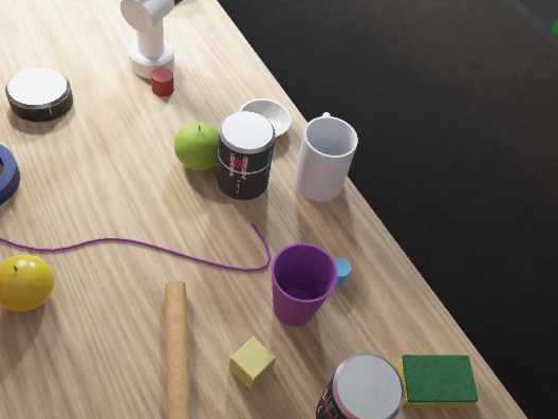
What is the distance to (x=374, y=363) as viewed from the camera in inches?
22.43

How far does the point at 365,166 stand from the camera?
119.7 centimetres

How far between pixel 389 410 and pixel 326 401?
7.2 centimetres

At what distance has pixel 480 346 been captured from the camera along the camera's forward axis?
104.8 cm

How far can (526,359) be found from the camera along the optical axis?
940 mm

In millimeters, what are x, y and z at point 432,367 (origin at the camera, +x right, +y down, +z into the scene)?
(185, 190, 659)

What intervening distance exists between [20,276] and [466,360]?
1.718ft

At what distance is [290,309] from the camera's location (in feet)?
2.140

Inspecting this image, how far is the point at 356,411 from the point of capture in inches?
21.27

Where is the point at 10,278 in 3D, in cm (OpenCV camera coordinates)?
(-29.1, 7.5, 64.0)

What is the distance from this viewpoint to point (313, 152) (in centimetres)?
74.6

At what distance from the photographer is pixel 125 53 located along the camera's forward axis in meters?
0.952

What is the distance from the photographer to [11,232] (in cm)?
73.8

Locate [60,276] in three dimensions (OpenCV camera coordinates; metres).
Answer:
(-0.264, 0.082, 0.710)
